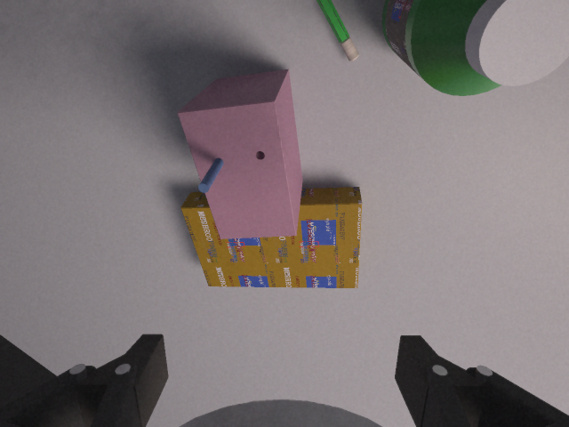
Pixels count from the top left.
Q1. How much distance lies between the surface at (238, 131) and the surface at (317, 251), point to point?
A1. 15.4 cm

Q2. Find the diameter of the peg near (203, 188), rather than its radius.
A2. 0.6 cm

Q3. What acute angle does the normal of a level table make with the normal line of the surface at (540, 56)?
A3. 0°

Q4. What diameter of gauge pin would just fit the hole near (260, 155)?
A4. 0.6 cm

